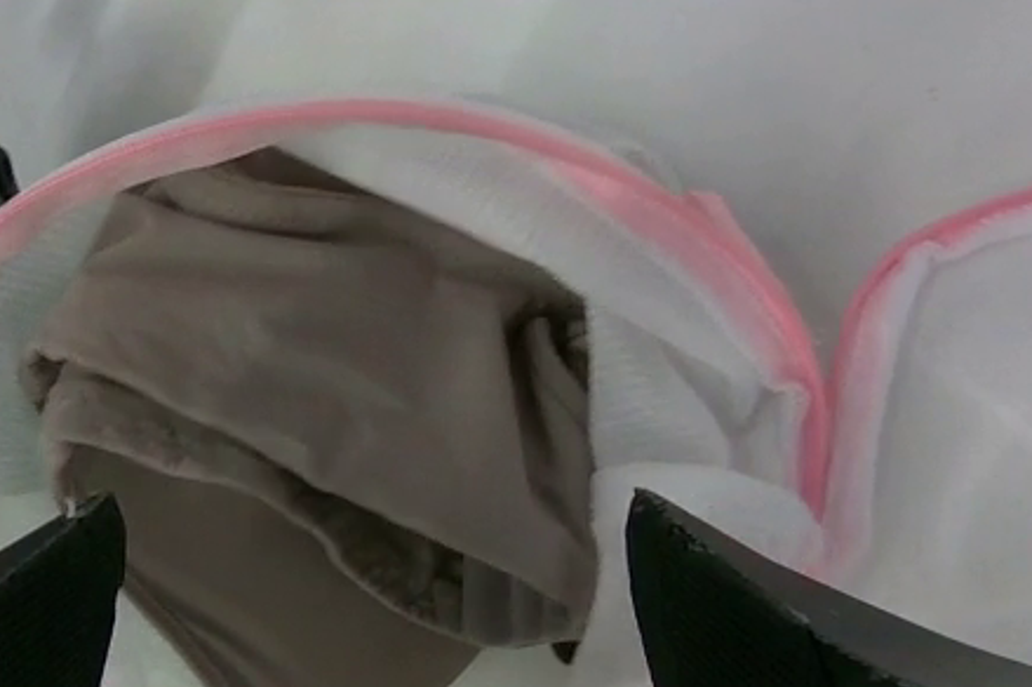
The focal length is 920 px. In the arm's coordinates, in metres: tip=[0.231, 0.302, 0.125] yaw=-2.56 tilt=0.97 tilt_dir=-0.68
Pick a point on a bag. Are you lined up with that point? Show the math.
Bag: at (976, 464)
Where the gripper would land if lowered vertically: (546, 475)
Gap right in the picture ≈ 0.101 m
Gap up in the picture ≈ 0.004 m
Picture right, in the arm's axes = (cos(yaw), sin(yaw)) = (cos(-2.56), sin(-2.56)) = (-0.836, -0.549)
Picture up, in the arm's axes = (-sin(yaw), cos(yaw)) = (0.549, -0.836)
Move = gap right · picture right + gap up · picture up = 0.101 · (-0.836, -0.549) + 0.004 · (0.549, -0.836) = (-0.082, -0.059) m
New position = tip + move = (0.231, 0.302) + (-0.082, -0.059) = (0.149, 0.243) m
Distance to move = √((-0.082)² + (-0.059)²) = 0.101 m
Lined up (within 0.02 m)? 0.101 ≥ 0.02, so no
